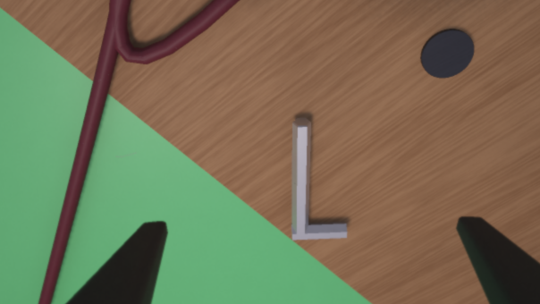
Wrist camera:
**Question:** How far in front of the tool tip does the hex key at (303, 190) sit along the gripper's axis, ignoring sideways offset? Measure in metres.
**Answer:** Approx. 0.080 m

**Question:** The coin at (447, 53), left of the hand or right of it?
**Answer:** Right

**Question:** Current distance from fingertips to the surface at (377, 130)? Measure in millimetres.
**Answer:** Approx. 100 mm

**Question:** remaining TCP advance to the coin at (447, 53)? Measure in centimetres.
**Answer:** Approx. 8.5 cm

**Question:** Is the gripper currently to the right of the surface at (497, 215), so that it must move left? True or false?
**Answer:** False

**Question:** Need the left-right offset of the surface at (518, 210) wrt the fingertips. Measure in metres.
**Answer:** Right: 0.119 m

